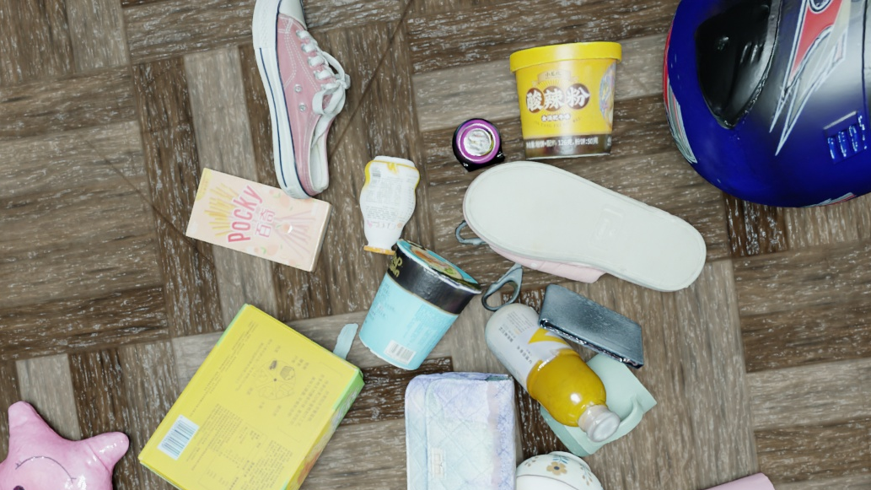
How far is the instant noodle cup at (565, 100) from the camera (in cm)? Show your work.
Endpoints: (566, 43), (565, 157)
Actual size ≈ 12.5 cm
Size in the image = sqrt((566 - 565)^2 + (157 - 43)^2) = 114 px
Focal length ≈ 770 px
Depth = focal length * actual size / size in the image = 770 * 12.5 / 114 = 84.4 cm
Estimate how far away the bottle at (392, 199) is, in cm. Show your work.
Endpoints: (393, 156), (377, 253)
Actual size ≈ 11.2 cm
Size in the image = sqrt((393 - 377)^2 + (253 - 156)^2) = 98 px
Depth = focal length * actual size / size in the image = 770 * 11.2 / 98 = 88.0 cm
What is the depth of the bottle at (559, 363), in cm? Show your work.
Endpoints: (493, 312), (614, 433)
Actual size ≈ 18.3 cm
Size in the image = sqrt((614 - 493)^2 + (433 - 312)^2) = 171 px
Depth = focal length * actual size / size in the image = 770 * 18.3 / 171 = 82.4 cm
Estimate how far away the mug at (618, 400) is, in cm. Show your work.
Endpoints: (560, 440), (631, 371)
Actual size ≈ 10.9 cm
Size in the image = sqrt((631 - 560)^2 + (440 - 371)^2) = 99 px
Depth = focal length * actual size / size in the image = 770 * 10.9 / 99 = 84.8 cm
